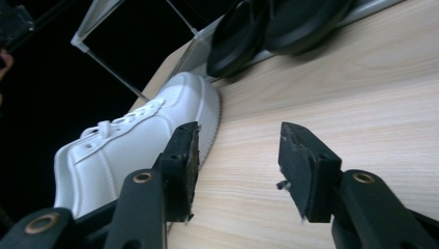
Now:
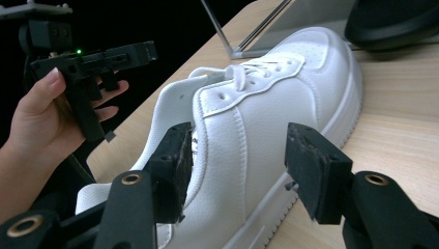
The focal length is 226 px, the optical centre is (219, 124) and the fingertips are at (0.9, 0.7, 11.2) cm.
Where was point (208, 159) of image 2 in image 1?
[82, 190]
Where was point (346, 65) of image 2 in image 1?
[197, 95]
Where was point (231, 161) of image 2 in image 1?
[99, 186]
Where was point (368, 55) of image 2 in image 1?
[225, 81]
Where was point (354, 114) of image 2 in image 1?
[211, 127]
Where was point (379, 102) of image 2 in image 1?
[230, 112]
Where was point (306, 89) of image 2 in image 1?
[163, 121]
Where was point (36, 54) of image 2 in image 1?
out of view
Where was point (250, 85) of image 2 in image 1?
[115, 132]
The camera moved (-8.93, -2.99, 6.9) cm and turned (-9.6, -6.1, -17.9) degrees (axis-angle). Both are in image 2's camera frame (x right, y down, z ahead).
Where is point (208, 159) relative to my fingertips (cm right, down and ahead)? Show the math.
In image 1: (82, 190)
Lens distortion: small
Corrected for the turn = (82, 190) rotated by (9.6, 6.1, 17.9) degrees = (108, 111)
Disparity in x = 108 - 208 = -100 px
Pixels from centre = 108 - 219 = -111 px
Depth = (focal length × move right - pixels from centre × move ahead) / disparity = (226 × (-8.93) - (-111) × 6.9) / (-100) = (-2018.18 - (-765.9)) / (-100) = -1252.28 / (-100) = 12.5 cm
Right of the camera = (x - centre x) × depth / focal length = (208 - 219) × 12.5 / 226 = -0.6 cm
Down from the camera = (y - centre y) × depth / focal length = (159 - 124) × 12.5 / 226 = 1.9 cm
From the fingertips = (right, down, depth) - fingertips = (-0.6, 1.9, 12.5) - (0.9, 0.7, 11.2) = (-1.5, 1.2, 1.3) cm
Between the fingers? maybe
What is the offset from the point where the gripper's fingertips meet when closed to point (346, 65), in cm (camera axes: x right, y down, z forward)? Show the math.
In image 1: (197, 95)
Lens distortion: small
Corrected for the turn = (197, 95) rotated by (9.6, 6.1, 17.9) degrees = (237, 54)
Disparity in x = 237 - 346 = -109 px
Pixels from centre = 237 - 219 = 18 px
Depth = (focal length × move right - pixels from centre × move ahead) / disparity = (226 × (-8.93) - 18 × 6.9) / (-109) = (-2018.18 - 124.2) / (-109) = -2142.38 / (-109) = 19.7 cm
Right of the camera = (x - centre x) × depth / focal length = (346 - 219) × 19.7 / 226 = 11.1 cm
Down from the camera = (y - centre y) × depth / focal length = (65 - 124) × 19.7 / 226 = -5.1 cm
From the fingertips = (right, down, depth) - fingertips = (11.1, -5.1, 19.7) - (0.9, 0.7, 11.2) = (10.2, -5.8, 8.5) cm
Between the fingers? no
